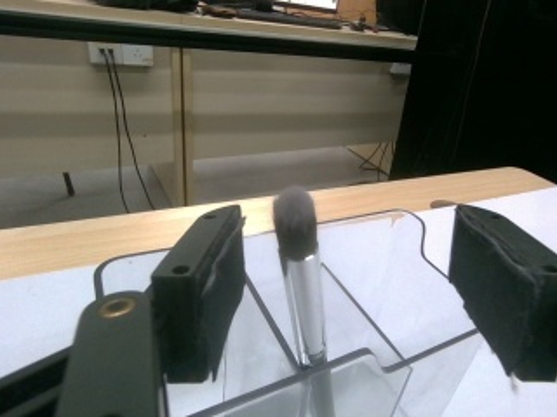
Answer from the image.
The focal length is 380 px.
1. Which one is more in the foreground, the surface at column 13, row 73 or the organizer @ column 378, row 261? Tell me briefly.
The organizer @ column 378, row 261 is nearer the lens.
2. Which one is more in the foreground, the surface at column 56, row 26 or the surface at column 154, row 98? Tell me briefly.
The surface at column 56, row 26 is nearer the lens.
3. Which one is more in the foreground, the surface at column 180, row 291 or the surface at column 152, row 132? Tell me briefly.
The surface at column 180, row 291 is nearer the lens.
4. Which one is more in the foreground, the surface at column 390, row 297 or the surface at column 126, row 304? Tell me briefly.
The surface at column 126, row 304 is nearer the lens.
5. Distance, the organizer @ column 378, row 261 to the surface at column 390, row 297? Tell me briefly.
Around 1.9 cm, point to point.
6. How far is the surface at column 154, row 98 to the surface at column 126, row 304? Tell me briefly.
I get 134.7 cm.
